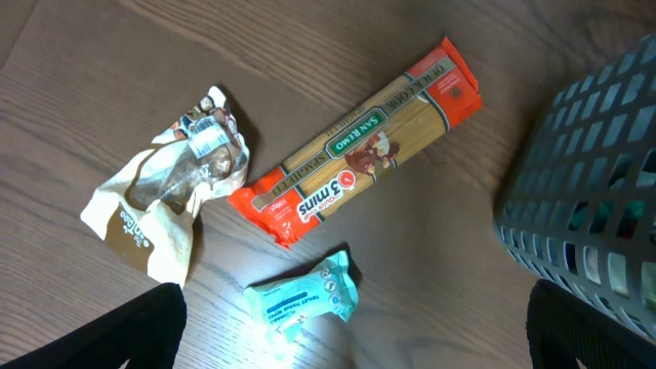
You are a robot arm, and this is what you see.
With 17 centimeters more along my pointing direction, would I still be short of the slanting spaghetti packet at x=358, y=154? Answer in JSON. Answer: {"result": true}
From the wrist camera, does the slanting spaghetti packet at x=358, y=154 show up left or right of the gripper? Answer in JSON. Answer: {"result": "right"}
